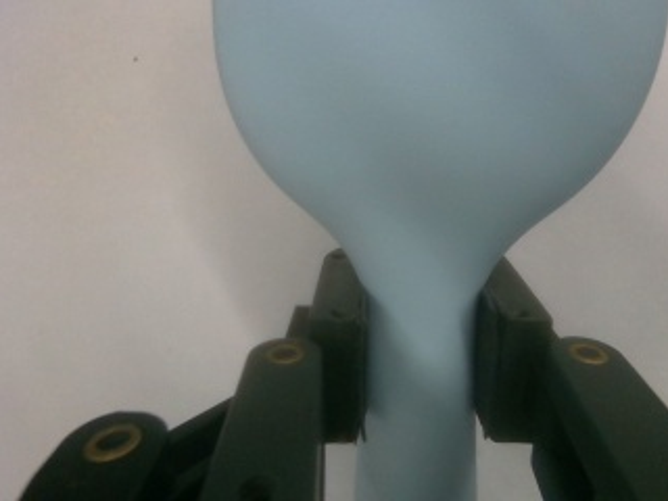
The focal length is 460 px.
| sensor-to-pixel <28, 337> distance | 16.9 centimeters |
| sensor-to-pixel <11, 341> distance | 16.9 centimeters |
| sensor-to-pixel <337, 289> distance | 8.4 centimeters |
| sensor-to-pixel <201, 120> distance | 19.6 centimeters |
